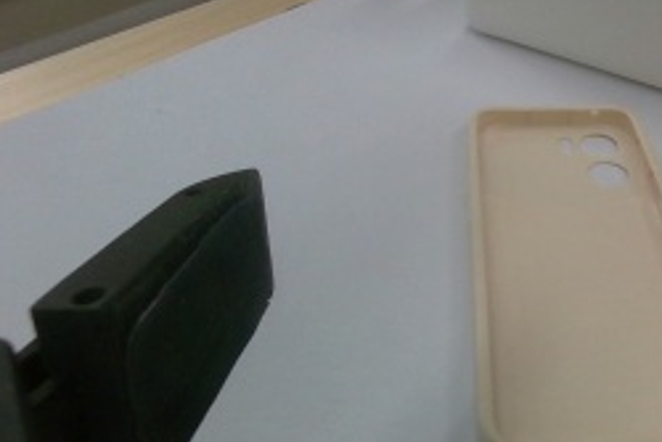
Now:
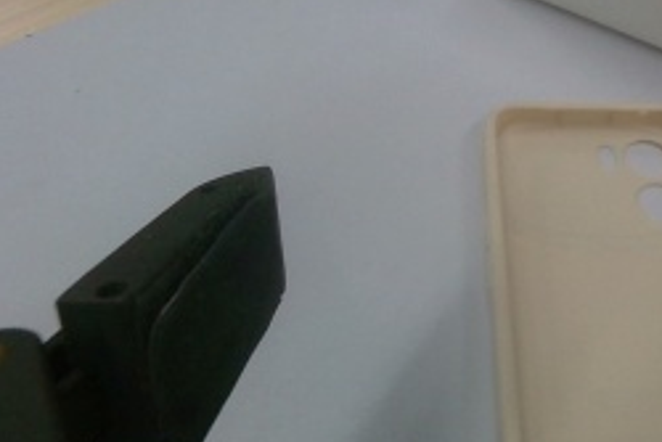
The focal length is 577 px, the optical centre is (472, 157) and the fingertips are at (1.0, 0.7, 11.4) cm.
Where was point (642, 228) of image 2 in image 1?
[590, 191]
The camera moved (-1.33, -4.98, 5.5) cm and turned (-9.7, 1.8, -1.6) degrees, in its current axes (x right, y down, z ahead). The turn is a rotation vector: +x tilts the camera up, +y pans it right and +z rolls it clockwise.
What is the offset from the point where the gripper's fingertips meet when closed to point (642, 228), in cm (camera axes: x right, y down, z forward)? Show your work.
Same point in image 1: (590, 191)
Lens distortion: small
With the camera's turn undone = (590, 191) rotated by (9.7, -1.8, 1.6) degrees = (572, 96)
Shift in y = 96 - 228 = -132 px
Pixels from centre = 96 - 157 = -61 px
Depth = (focal length × move down - pixels from centre × move ahead) / shift = (577 × (-4.98) - (-61) × 5.5) / (-132) = (-2873.46 - (-335.5)) / (-132) = -2537.96 / (-132) = 19.2 cm
Right of the camera = (x - centre x) × depth / focal length = (642 - 472) × 19.2 / 577 = 5.7 cm
Down from the camera = (y - centre y) × depth / focal length = (228 - 157) × 19.2 / 577 = 2.4 cm
From the fingertips = (right, down, depth) - fingertips = (5.7, 2.4, 19.2) - (1.0, 0.7, 11.4) = (4.7, 1.7, 7.8) cm
Between the fingers? no
